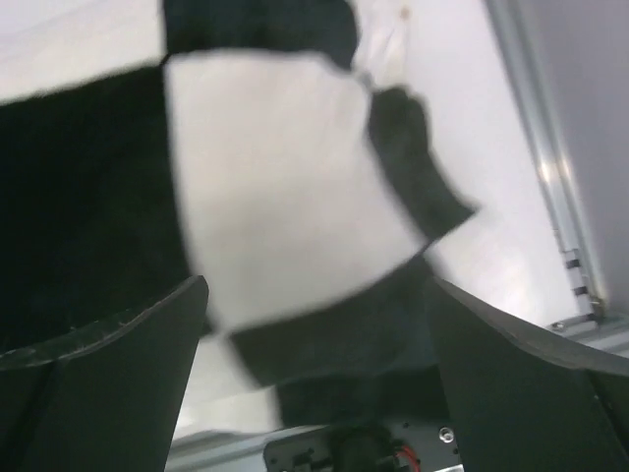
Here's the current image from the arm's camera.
Q1. If the grey metal rail at (x=550, y=167) and the dark bracket at (x=364, y=453) are sorted by x with reverse=False, which ends up last, the grey metal rail at (x=550, y=167) or the dark bracket at (x=364, y=453)?
A1. The grey metal rail

Q2. To get farther from the grey metal rail at (x=550, y=167), which way should the gripper slide sideways in the camera's view, left or right?
A2. Left

Q3. Which of the dark bracket at (x=364, y=453) or the grey metal rail at (x=550, y=167) sits with a smaller gap to the image's upper border?
A3. The grey metal rail

